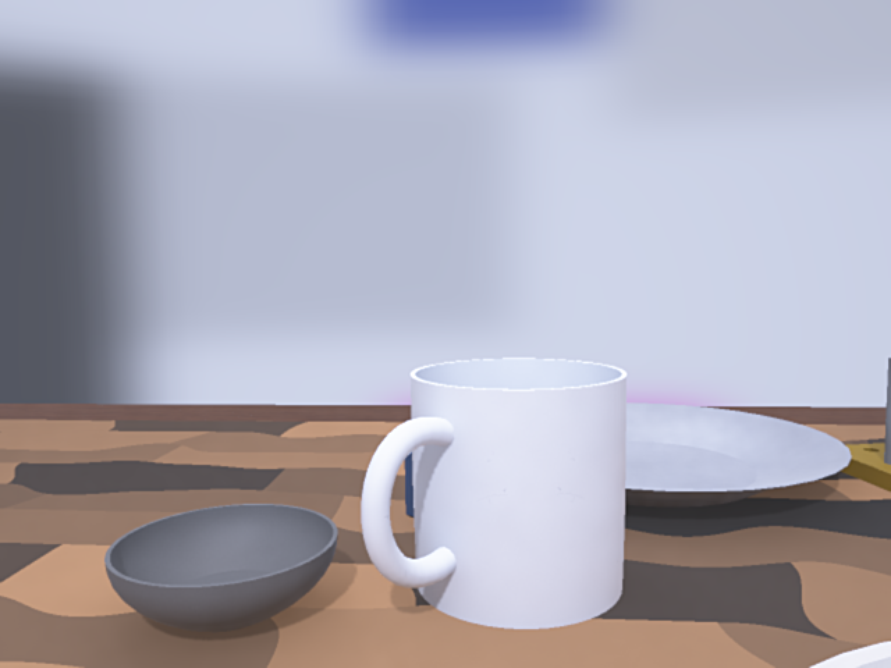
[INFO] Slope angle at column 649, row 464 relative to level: 0°
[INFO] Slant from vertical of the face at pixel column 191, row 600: 12°
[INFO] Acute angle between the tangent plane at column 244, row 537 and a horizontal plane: 53°
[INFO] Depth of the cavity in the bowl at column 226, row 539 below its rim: 2.3 cm
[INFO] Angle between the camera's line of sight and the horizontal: 5°
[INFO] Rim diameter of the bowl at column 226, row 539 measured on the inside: 8.2 cm
